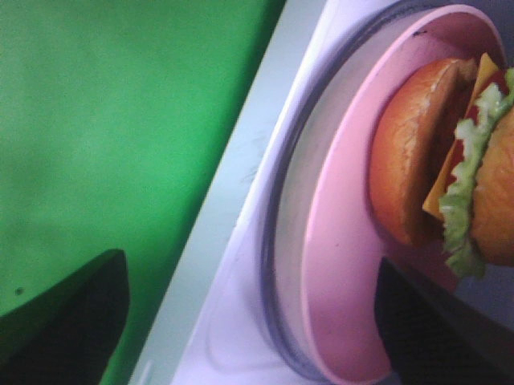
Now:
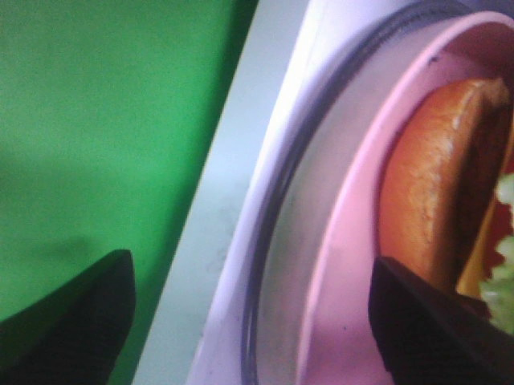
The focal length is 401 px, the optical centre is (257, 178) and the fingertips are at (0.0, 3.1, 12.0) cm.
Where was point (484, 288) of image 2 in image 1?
[442, 204]
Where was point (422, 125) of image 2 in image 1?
[409, 89]
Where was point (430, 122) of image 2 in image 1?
[414, 86]
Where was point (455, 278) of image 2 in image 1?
[423, 200]
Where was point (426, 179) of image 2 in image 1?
[407, 126]
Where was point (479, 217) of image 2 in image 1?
[444, 157]
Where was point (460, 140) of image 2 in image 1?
[436, 100]
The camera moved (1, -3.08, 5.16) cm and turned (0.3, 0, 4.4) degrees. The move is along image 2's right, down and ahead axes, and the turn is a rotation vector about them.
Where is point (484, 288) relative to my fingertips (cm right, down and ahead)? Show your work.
Match in image 1: (442, 204)
Lens distortion: small
With the camera's turn undone = (442, 204) rotated by (-0.3, 0, -4.4) degrees = (444, 192)
Disparity in y = 192 - 288 = -96 px
Pixels from centre = 192 - 178 = 14 px
Depth = (focal length * move down - pixels from centre * move ahead) / disparity = (401 * (-3.08) - 14 * 5.16) / (-96) = (-1235.08 - 72.24) / (-96) = -1307.32 / (-96) = 13.6 cm
Right of the camera = (x - centre x) * depth / focal length = (484 - 257) * 13.6 / 401 = 7.7 cm
Down from the camera = (y - centre y) * depth / focal length = (288 - 178) * 13.6 / 401 = 3.7 cm
From the fingertips = (right, down, depth) - fingertips = (7.7, 3.7, 13.6) - (0.0, 3.1, 12.0) = (7.7, 0.6, 1.6) cm
Between the fingers? no
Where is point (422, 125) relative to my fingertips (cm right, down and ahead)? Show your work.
Match in image 1: (409, 89)
Lens distortion: small
With the camera's turn undone = (409, 89) rotated by (-0.3, 0, -4.4) degrees = (402, 80)
Disparity in y = 80 - 125 = -45 px
Pixels from centre = 80 - 178 = -98 px
Depth = (focal length * move down - pixels from centre * move ahead) / disparity = (401 * (-3.08) - (-98) * 5.16) / (-45) = (-1235.08 - (-505.68)) / (-45) = -729.4 / (-45) = 16.2 cm
Right of the camera = (x - centre x) * depth / focal length = (422 - 257) * 16.2 / 401 = 6.7 cm
Down from the camera = (y - centre y) * depth / focal length = (125 - 178) * 16.2 / 401 = -2.1 cm
From the fingertips = (right, down, depth) - fingertips = (6.7, -2.1, 16.2) - (0.0, 3.1, 12.0) = (6.7, -5.2, 4.2) cm
Between the fingers? no
